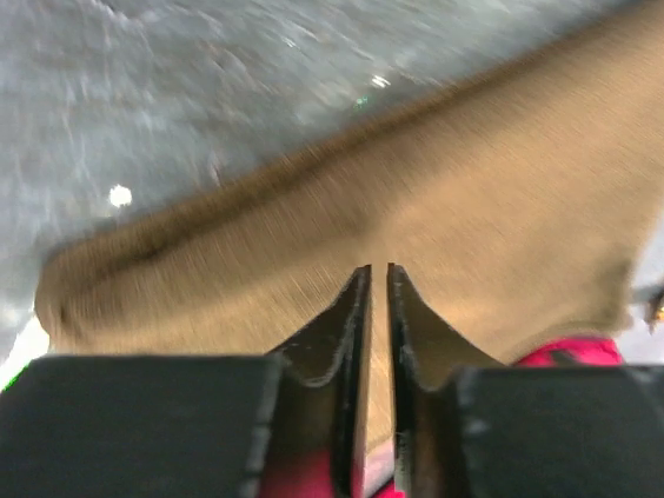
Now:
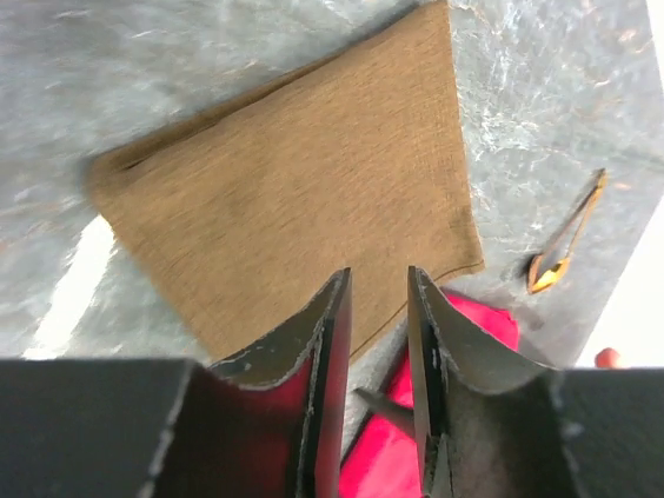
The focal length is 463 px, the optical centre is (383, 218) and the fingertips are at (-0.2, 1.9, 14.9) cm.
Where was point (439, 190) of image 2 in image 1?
[605, 243]
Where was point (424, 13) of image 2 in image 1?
out of view
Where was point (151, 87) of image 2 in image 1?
[168, 124]
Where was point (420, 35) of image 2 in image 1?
out of view
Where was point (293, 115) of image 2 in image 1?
[440, 169]
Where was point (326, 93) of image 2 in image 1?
[499, 134]
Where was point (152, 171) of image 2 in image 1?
[175, 273]
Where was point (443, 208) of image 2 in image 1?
[599, 262]
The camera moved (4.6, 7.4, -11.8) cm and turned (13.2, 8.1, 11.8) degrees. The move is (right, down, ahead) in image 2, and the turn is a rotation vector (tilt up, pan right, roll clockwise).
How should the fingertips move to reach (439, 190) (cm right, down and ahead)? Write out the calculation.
Match in image 1: (605, 243)
Lens distortion: small
Without the rotation = (605, 243) rotated by (-13.2, -8.1, -11.8) degrees = (545, 309)
Disparity in y = 309 - 190 = 119 px
Pixels from centre = 309 - 218 = 91 px
Depth = (focal length × move down - pixels from centre × move ahead) / disparity = (463 × 7.4 - 91 × (-11.8)) / 119 = (3426.2 - (-1073.8)) / 119 = 4500 / 119 = 37.8 cm
Right of the camera = (x - centre x) × depth / focal length = (439 - 383) × 37.8 / 463 = 4.6 cm
Down from the camera = (y - centre y) × depth / focal length = (190 - 218) × 37.8 / 463 = -2.3 cm
Offset = (right, down, depth) - fingertips = (4.6, -2.3, 37.8) - (-0.2, 1.9, 14.9) = (4.8, -4.2, 22.9) cm
Would the fingertips close on that exact spot? no
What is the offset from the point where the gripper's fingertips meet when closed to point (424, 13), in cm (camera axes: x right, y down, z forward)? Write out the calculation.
Match in image 1: out of view, so can't triangulate
Estimated depth ≈ 29.3 cm
Right of the camera = (x - centre x) × depth / focal length = (424 - 383) × 29.3 / 463 = 2.6 cm
Down from the camera = (y - centre y) × depth / focal length = (13 - 218) × 29.3 / 463 = -13.0 cm
Offset = (right, down, depth) - fingertips = (2.6, -13.0, 29.3) - (-0.2, 1.9, 14.9) = (2.8, -14.9, 14.4) cm
Would the fingertips close on that exact spot? no
